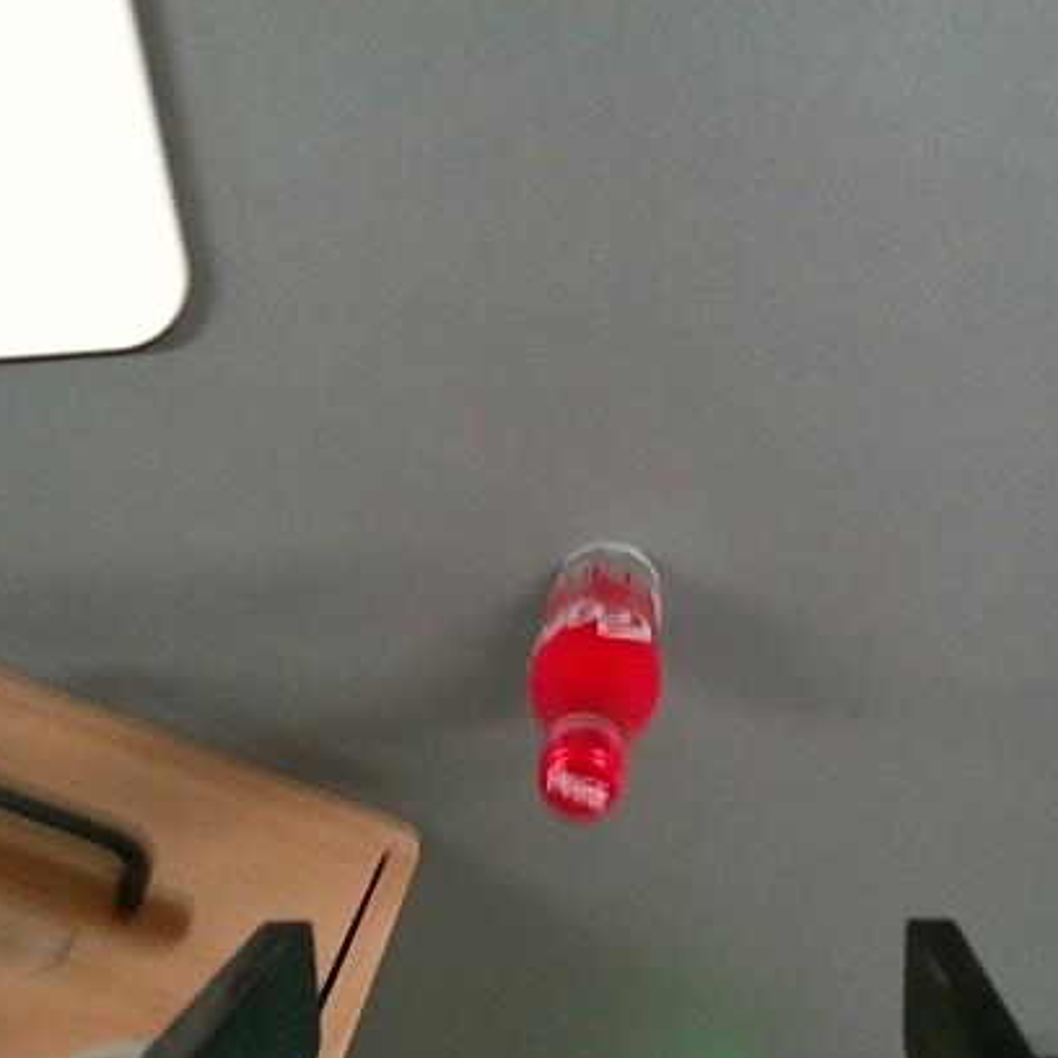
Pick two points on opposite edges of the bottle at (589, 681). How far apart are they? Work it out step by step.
Actual size ~ 5.0 cm
Edges: (530, 681), (659, 681)
Size in the image = 659 - 530 = 129 px
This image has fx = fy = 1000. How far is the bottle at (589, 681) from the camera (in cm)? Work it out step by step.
Distance from the camera = focal length * actual size / size in the image = 1000 * 5.0 / 129 = 38.8 cm
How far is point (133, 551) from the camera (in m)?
0.480
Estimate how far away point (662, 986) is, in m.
0.575
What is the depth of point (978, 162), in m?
0.438
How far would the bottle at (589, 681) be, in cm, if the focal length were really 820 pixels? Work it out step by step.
Distance from the camera = focal length * actual size / size in the image = 820 * 5.0 / 129 = 31.8 cm
